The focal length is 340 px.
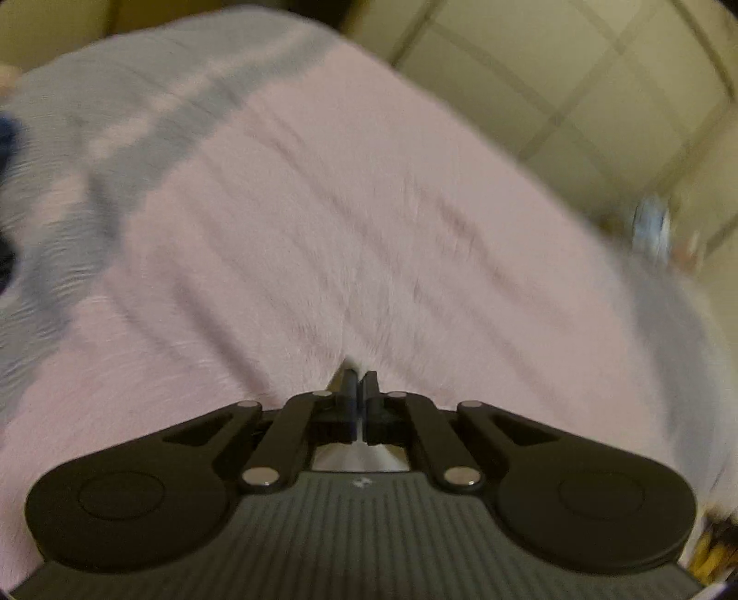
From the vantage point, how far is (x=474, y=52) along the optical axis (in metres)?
1.074

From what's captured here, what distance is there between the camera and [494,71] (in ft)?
3.687

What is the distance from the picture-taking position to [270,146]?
0.303 meters

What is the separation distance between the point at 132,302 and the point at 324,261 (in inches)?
5.68

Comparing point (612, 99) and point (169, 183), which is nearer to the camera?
point (169, 183)

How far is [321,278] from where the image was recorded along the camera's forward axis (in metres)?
0.250

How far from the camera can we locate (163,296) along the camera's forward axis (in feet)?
0.599

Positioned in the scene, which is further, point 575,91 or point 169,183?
point 575,91

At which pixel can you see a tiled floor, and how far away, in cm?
(576, 83), 107.6 cm

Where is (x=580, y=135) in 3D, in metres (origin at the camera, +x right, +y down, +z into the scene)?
(1.022, -0.837, 1.265)

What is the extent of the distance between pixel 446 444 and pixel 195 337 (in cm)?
16.2

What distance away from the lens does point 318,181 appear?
308mm

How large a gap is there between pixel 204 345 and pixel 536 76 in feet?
5.356

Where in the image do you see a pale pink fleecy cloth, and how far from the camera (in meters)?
[350, 221], 0.299 meters

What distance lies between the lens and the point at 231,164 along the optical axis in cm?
26.6

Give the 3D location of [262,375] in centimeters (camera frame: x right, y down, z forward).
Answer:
(-6.1, 3.8, 19.0)

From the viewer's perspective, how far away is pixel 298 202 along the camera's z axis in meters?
0.280

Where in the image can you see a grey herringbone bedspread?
[91,105]

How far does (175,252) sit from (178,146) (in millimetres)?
122

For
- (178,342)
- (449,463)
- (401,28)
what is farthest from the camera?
(401,28)
